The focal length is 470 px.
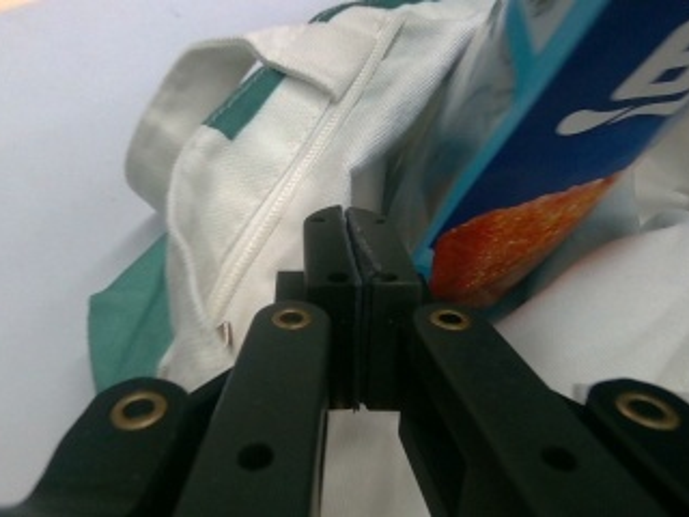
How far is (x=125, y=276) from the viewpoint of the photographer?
0.166 m

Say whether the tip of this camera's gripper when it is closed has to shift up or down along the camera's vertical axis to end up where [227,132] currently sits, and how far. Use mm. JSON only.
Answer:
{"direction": "up", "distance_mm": 39}

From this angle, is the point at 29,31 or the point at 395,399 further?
the point at 29,31

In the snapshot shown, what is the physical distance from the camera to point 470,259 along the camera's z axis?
0.140 m

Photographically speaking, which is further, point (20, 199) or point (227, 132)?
point (20, 199)

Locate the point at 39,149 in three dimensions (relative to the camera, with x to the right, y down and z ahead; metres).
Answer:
(-0.151, -0.054, 0.220)

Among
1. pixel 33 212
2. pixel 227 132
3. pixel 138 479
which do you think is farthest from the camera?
pixel 33 212

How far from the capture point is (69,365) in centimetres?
17.6

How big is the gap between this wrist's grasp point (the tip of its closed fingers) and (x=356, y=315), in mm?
29

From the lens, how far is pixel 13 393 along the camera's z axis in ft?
0.548

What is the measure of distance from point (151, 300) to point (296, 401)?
11.4 centimetres

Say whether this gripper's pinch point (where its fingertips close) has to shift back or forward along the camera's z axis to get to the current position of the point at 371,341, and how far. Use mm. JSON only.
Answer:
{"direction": "back", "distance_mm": 27}

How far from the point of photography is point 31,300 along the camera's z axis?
0.606 feet

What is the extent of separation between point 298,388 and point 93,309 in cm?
12.7

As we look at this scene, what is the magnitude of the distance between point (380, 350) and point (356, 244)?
0.078ft

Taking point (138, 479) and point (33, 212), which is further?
point (33, 212)

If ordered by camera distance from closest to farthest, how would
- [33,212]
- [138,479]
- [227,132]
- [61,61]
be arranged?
1. [138,479]
2. [227,132]
3. [33,212]
4. [61,61]

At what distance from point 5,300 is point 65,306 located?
0.080 ft

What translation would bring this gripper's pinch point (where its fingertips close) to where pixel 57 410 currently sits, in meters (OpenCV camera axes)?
(-0.110, 0.055, 0.055)

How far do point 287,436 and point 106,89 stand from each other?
254mm

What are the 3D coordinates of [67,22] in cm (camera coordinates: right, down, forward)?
(-16.4, -14.0, 26.5)

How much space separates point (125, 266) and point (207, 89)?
0.283 ft

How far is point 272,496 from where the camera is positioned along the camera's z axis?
0.159 ft

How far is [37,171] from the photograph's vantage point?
8.42 inches

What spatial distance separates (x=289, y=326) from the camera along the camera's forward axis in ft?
0.239

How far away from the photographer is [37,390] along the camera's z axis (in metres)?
0.169

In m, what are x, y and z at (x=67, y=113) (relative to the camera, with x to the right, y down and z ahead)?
(-0.144, -0.076, 0.233)
